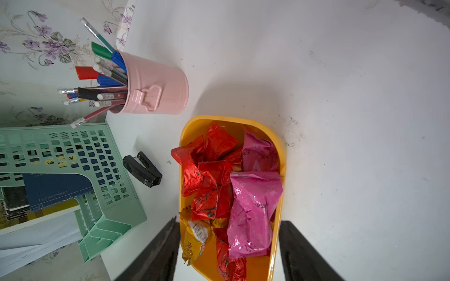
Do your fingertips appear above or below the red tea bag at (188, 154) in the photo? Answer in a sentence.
The fingertips appear below the red tea bag at (188, 154) in the photo.

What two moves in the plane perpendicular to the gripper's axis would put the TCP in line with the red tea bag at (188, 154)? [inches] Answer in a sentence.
You'd move 2.0 inches left and 1.0 inches down.

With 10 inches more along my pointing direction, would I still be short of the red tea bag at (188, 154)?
No.

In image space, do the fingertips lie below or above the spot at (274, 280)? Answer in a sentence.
The fingertips appear above the spot at (274, 280) in the image.

